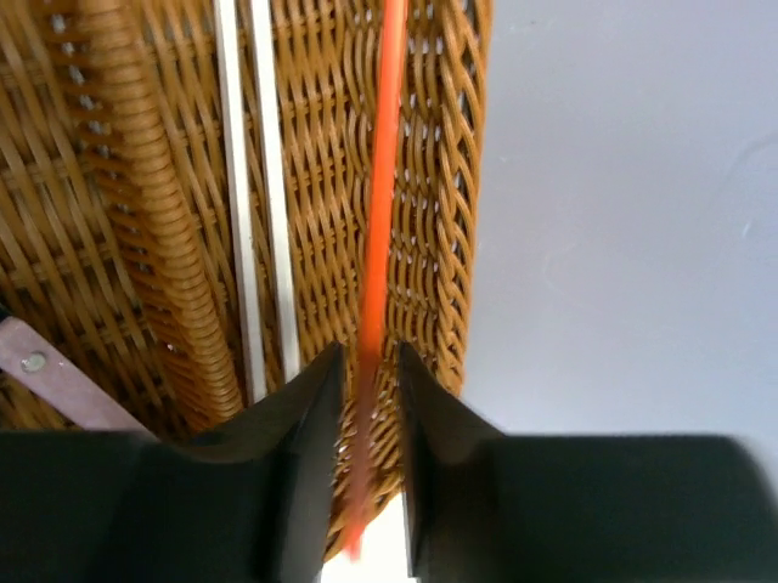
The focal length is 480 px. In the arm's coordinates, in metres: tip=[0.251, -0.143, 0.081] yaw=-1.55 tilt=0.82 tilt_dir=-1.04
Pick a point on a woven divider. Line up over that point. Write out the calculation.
Woven divider: at (165, 79)
Where the gripper would land: (268, 284)
Offset right in the image ≈ -0.022 m
Offset up in the image ≈ 0.075 m
Image right, in the arm's axes = (cos(yaw), sin(yaw)) = (cos(-1.55), sin(-1.55)) = (0.021, -1.000)
Image up, in the arm's axes = (-sin(yaw), cos(yaw)) = (1.000, 0.021)
Move = offset right × image right + offset up × image up = -0.022 × (0.021, -1.000) + 0.075 × (1.000, 0.021) = (0.075, 0.024) m
New position = tip + move = (0.251, -0.143) + (0.075, 0.024) = (0.326, -0.119) m
Distance to move = √(0.075² + 0.024²) = 0.079 m
Lined up to begin with (within 0.02 m)? 0.079 ≥ 0.02, so no
